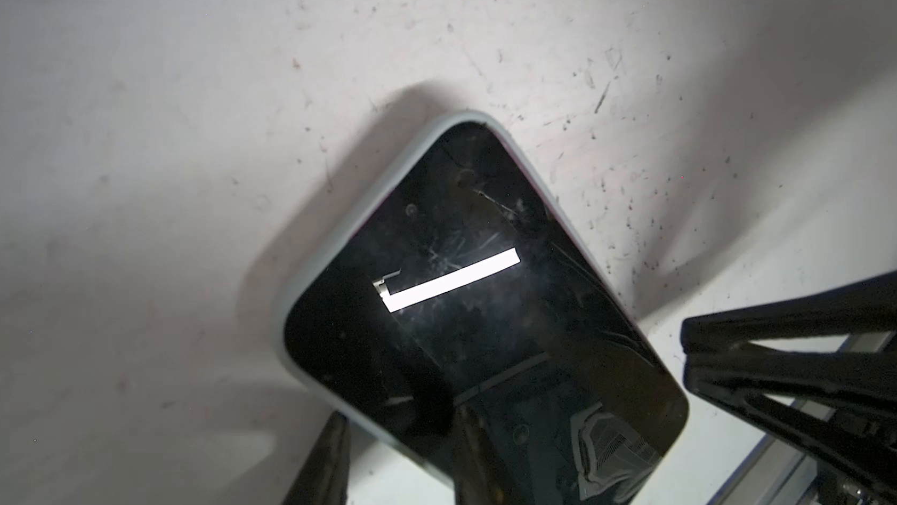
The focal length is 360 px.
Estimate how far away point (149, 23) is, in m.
0.068
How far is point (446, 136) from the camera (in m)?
0.086
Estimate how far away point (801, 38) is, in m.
0.170
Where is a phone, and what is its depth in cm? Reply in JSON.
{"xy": [450, 303], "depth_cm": 9.2}
